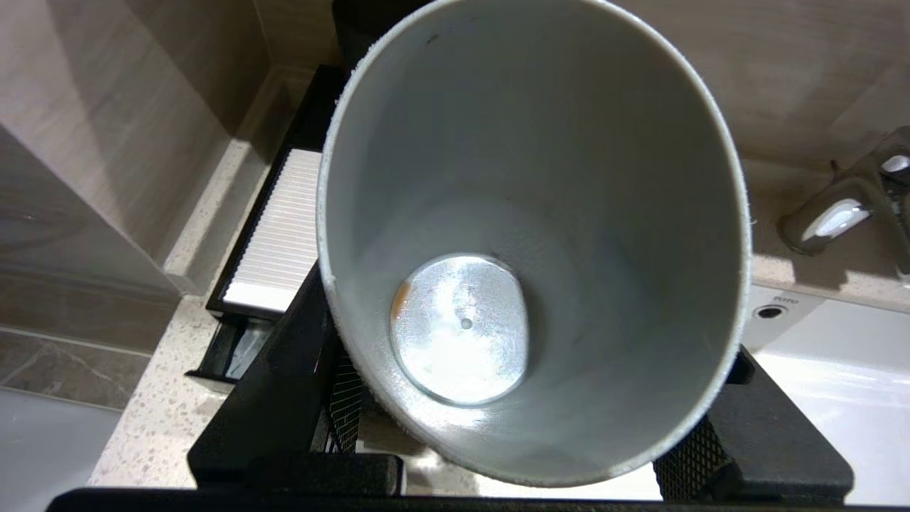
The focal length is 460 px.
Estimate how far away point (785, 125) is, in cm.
41.8
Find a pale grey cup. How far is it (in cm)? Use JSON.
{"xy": [532, 153], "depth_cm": 11.7}
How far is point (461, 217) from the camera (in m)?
0.142
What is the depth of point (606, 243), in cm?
11.4
